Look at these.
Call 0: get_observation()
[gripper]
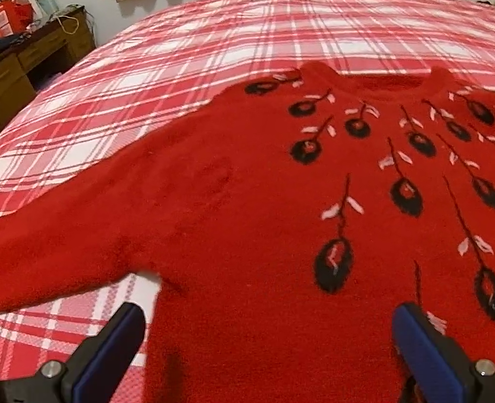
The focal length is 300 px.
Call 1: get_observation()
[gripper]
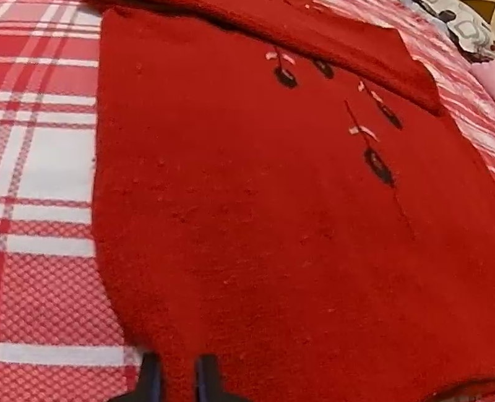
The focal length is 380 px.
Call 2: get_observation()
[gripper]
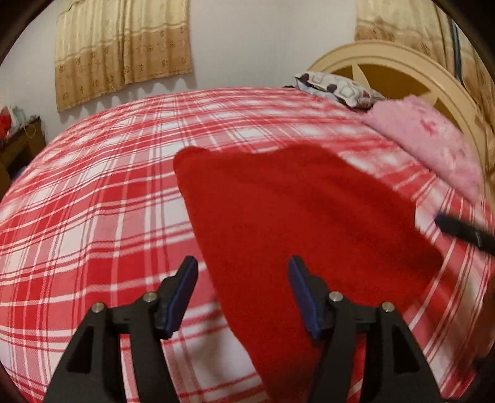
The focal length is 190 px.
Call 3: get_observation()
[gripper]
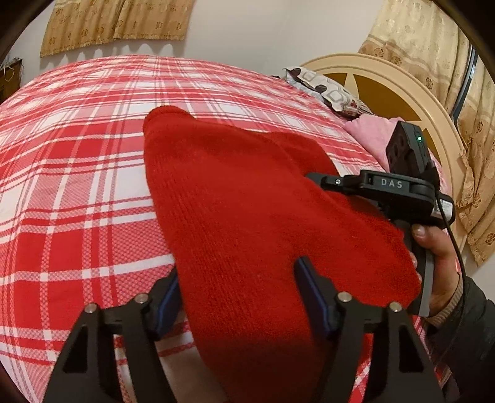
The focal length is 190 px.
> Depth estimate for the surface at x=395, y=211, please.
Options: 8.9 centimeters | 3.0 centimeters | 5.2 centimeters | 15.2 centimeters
15.2 centimeters
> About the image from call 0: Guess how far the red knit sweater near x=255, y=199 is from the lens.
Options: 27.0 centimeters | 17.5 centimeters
17.5 centimeters
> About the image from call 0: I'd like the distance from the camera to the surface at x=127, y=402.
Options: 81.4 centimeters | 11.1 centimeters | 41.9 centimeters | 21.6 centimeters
11.1 centimeters
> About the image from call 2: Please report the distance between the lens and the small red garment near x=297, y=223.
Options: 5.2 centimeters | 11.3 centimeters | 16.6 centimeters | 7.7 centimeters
16.6 centimeters
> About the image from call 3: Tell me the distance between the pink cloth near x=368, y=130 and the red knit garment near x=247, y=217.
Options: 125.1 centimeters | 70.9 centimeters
70.9 centimeters
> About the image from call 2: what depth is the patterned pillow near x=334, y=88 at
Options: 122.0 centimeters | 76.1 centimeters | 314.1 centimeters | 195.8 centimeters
76.1 centimeters
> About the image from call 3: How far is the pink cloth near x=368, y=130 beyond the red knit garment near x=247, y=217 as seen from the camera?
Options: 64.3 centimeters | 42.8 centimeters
42.8 centimeters
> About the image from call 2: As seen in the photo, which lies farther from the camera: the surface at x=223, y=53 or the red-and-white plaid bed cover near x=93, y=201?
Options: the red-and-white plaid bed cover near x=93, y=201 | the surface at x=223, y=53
the surface at x=223, y=53
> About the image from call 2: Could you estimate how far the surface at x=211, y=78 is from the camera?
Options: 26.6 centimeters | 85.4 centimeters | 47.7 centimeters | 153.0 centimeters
153.0 centimeters
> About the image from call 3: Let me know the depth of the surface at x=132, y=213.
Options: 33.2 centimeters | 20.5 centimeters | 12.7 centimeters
12.7 centimeters
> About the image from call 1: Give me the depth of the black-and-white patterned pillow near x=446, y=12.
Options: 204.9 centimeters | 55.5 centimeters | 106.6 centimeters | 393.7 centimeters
106.6 centimeters
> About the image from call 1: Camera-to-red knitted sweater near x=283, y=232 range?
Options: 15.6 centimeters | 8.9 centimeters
15.6 centimeters
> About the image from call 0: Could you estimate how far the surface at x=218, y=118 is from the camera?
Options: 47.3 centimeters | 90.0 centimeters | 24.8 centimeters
24.8 centimeters
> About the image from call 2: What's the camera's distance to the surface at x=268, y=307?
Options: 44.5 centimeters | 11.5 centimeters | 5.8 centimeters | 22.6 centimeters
11.5 centimeters
